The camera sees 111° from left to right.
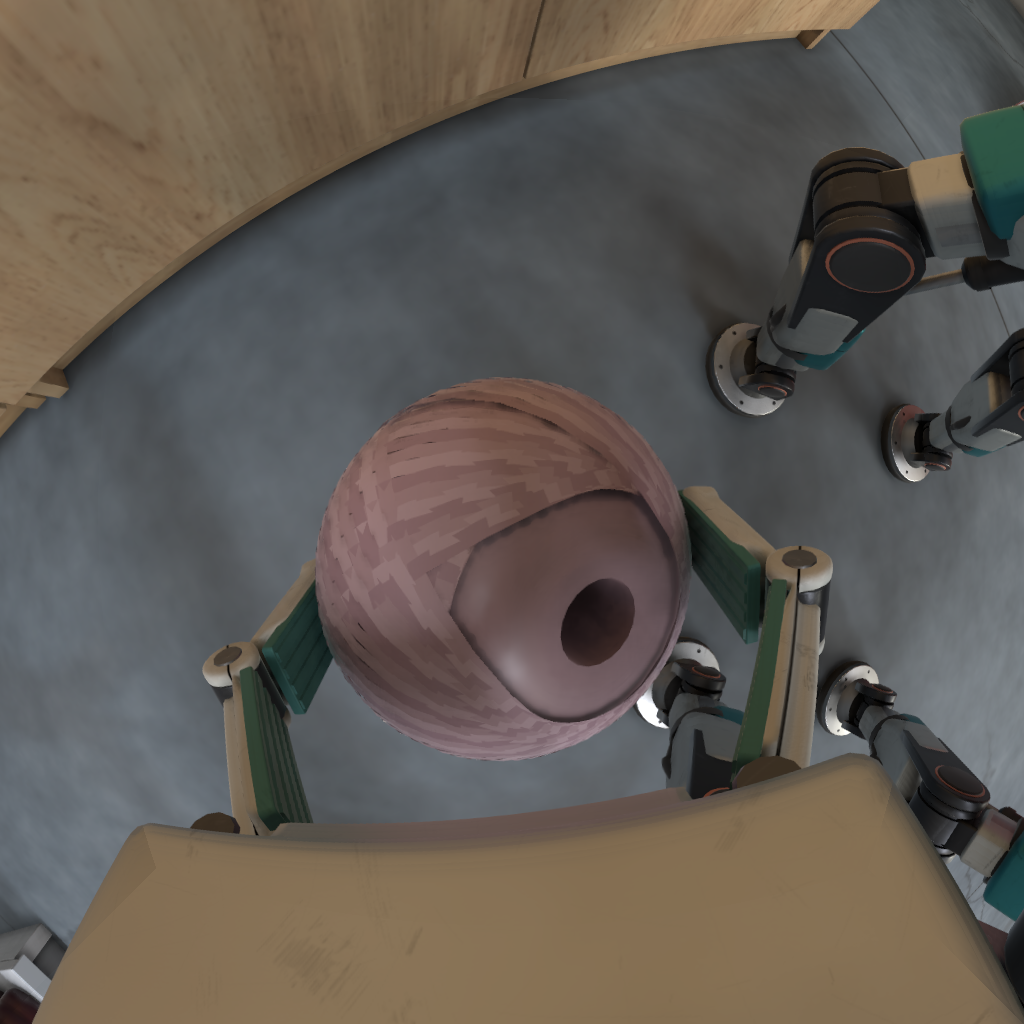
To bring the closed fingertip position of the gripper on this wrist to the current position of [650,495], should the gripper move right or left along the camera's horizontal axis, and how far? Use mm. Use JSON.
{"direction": "right", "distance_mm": 37}

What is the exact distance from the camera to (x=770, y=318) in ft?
1.213

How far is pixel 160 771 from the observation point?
440mm

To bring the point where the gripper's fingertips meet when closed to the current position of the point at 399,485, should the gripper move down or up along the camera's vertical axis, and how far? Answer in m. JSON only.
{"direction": "up", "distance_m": 0.024}

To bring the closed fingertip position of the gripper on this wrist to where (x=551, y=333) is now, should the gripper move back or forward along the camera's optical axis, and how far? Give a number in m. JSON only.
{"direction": "forward", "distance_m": 0.293}

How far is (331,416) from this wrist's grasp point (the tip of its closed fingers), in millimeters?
332

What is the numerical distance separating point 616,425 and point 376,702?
0.325 ft

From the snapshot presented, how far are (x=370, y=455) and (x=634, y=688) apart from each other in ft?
0.332

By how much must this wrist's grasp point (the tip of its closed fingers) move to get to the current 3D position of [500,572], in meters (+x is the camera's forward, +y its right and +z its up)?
(-0.056, -0.001, 0.005)

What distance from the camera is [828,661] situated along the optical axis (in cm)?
53.3

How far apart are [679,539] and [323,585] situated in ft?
0.320

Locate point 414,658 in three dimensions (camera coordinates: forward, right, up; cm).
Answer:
(11.7, -2.3, -3.4)

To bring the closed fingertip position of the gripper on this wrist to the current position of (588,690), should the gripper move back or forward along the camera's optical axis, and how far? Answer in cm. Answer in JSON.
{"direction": "back", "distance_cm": 4.1}

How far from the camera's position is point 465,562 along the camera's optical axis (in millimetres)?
114

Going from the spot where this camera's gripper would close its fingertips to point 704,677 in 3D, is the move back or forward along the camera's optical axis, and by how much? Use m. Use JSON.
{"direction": "forward", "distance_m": 0.256}

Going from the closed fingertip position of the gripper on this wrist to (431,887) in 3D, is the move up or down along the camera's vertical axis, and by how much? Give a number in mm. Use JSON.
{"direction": "down", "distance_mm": 19}

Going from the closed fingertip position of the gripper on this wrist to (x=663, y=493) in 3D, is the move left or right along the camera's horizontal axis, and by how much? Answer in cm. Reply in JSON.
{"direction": "right", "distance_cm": 4.2}

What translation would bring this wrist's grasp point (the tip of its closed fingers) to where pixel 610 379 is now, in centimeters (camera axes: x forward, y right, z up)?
(30.3, 9.3, 14.1)

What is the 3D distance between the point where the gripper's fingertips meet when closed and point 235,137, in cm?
33.7

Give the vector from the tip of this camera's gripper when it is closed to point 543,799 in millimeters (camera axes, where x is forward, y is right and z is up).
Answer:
(325, 34, -284)
